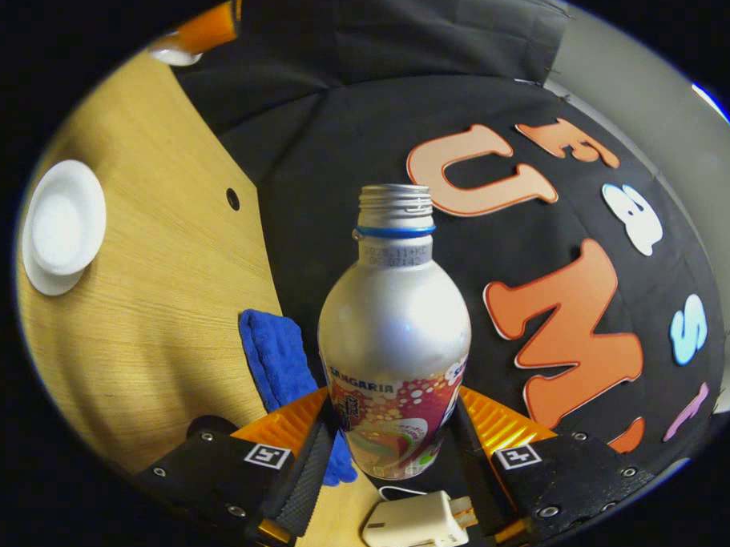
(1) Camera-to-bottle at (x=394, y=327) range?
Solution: ~8.1 cm.
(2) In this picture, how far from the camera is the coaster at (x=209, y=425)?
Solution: ~16.7 cm.
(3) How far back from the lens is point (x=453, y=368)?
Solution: ~8.5 cm.
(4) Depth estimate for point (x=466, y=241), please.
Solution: ~42.2 cm.
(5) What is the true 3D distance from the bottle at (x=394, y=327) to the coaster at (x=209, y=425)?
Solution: ~22.9 cm.
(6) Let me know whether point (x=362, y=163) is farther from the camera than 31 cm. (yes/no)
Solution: Yes.
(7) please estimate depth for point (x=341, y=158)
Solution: ~51.3 cm.
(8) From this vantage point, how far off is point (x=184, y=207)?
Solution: ~31.2 cm.
